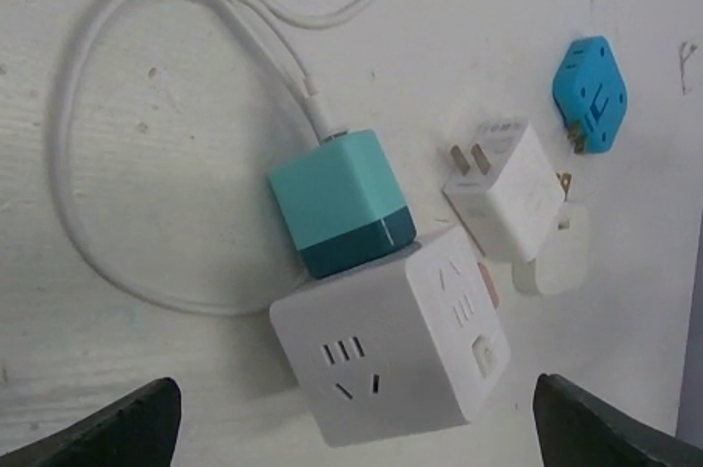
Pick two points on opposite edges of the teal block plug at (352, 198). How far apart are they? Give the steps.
True span ≈ 4.3 cm
Endpoints: (287, 227), (395, 180)
Span in pixels = √((395 − 287)² + (227 − 180)²) = 118 px
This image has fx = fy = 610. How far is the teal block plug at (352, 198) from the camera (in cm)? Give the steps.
Distance from the camera = focal length × true span / span in pixels = 610 × 4.3 / 118 = 22.2 cm
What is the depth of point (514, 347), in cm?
37.4
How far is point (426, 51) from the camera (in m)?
0.290
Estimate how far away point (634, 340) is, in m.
0.505
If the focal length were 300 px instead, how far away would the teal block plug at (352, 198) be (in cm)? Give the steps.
Distance from the camera = focal length × true span / span in pixels = 300 × 4.3 / 118 = 10.9 cm
